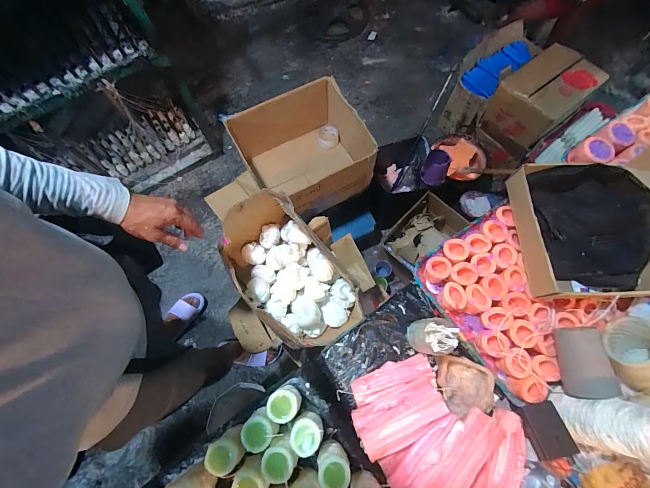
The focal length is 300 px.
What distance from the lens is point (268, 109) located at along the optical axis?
1.08m

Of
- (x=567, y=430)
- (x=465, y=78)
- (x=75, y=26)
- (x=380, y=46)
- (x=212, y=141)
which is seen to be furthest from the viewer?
(x=380, y=46)

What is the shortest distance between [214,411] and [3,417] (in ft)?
3.19

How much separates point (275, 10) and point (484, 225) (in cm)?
204.1

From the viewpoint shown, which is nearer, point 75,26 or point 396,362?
point 396,362

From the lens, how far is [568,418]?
0.52m

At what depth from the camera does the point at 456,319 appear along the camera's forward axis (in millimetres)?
638

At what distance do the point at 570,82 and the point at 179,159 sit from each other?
179.1cm

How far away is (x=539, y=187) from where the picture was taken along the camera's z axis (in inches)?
25.11

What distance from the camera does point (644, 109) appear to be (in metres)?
0.75

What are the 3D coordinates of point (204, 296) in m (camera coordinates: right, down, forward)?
(-0.538, 0.233, 1.357)

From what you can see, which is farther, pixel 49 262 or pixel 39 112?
pixel 39 112

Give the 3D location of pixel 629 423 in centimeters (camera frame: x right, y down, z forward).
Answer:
(43.5, 25.5, 43.3)

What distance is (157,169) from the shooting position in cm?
151.5

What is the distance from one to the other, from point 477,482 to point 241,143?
117.3cm

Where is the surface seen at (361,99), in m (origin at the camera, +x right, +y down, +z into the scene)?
(0.205, -0.813, 1.711)

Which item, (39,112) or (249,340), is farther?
(39,112)

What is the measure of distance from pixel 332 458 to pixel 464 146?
4.409 feet

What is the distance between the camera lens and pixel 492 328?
58.7cm

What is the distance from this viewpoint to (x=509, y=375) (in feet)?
1.90

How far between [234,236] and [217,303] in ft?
2.07

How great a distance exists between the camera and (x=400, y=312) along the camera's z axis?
652 mm

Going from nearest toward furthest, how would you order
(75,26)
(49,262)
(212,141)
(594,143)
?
(49,262) < (594,143) < (75,26) < (212,141)
